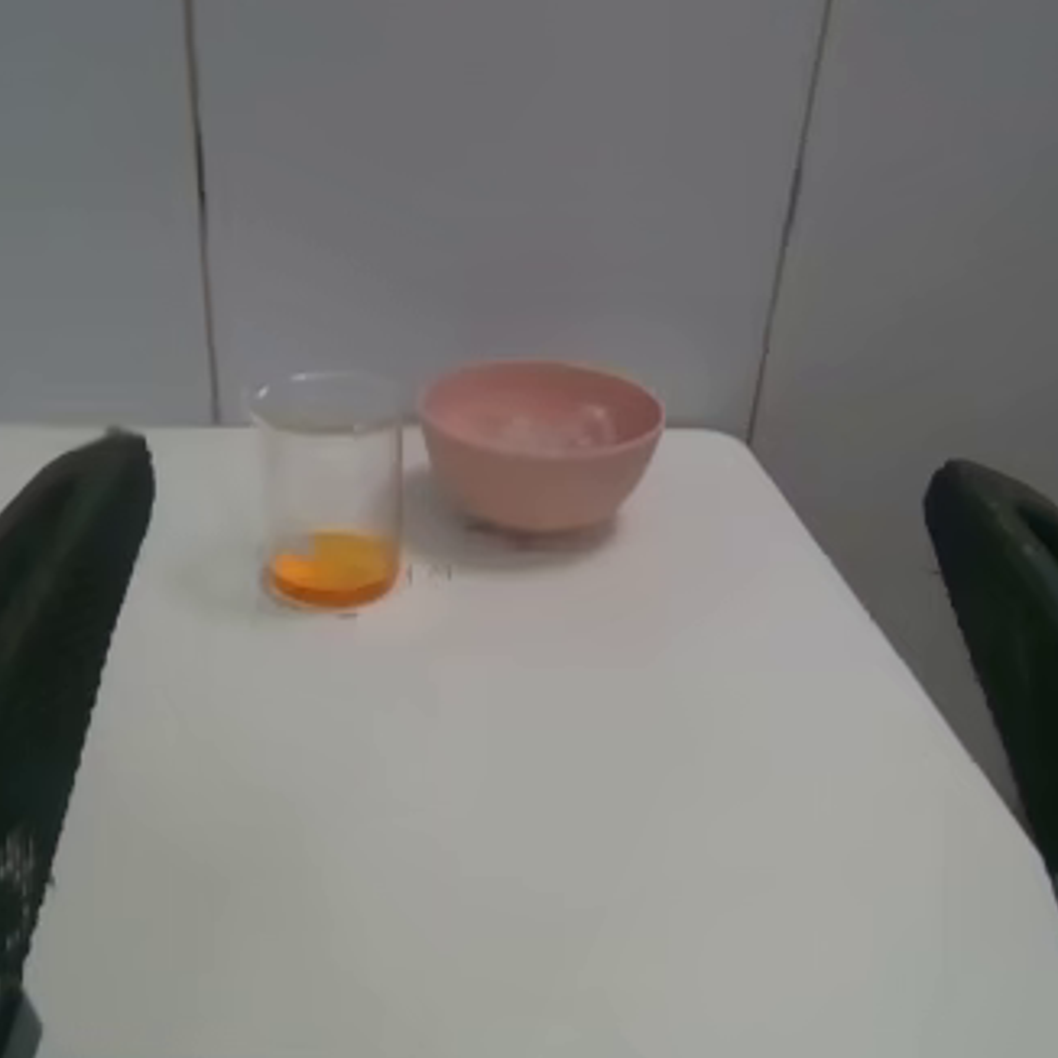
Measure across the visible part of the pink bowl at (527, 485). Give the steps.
Real size ≈ 12.8 cm
Opposite edges: (426, 446), (653, 446)
Size in pixels = 653 − 426 = 227 px
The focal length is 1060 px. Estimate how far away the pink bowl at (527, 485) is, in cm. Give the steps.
Depth = focal length × real size ÷ size in pixels = 1060 × 12.8 ÷ 227 = 59.8 cm
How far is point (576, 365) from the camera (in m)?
0.693
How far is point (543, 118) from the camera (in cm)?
68.1
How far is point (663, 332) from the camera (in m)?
0.760
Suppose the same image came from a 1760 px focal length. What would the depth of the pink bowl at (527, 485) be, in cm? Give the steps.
Depth = focal length × real size ÷ size in pixels = 1760 × 12.8 ÷ 227 = 99.2 cm
